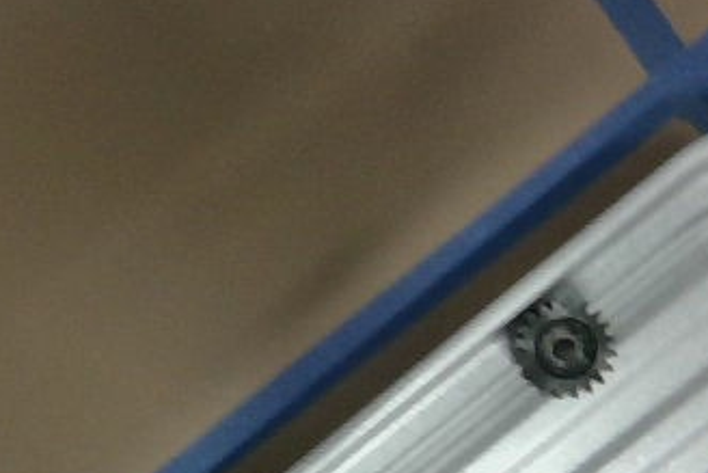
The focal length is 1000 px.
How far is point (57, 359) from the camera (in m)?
0.227
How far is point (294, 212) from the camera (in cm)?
22.2
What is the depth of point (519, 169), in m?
0.220
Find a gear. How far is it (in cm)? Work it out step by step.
Pixel: (557, 335)
Edges: (531, 305), (591, 387)
Size in pixels = sqrt((591 - 531)^2 + (387 - 305)^2) = 102 px
Physical size: about 2.1 cm
Distance = focal length * physical size / size in pixels = 1000 * 2.1 / 102 = 20.6 cm
